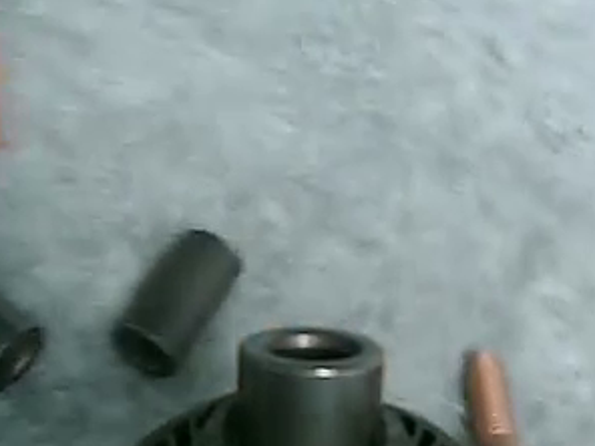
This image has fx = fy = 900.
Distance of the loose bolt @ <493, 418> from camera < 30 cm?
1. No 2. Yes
2
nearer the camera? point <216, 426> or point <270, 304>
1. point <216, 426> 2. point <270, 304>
1
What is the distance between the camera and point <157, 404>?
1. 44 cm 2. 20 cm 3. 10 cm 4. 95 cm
2
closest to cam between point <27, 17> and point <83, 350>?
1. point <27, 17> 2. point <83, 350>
2
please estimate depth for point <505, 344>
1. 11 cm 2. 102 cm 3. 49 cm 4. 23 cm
4
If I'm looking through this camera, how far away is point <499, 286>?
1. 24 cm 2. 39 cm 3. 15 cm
1
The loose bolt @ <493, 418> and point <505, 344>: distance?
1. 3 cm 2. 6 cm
1
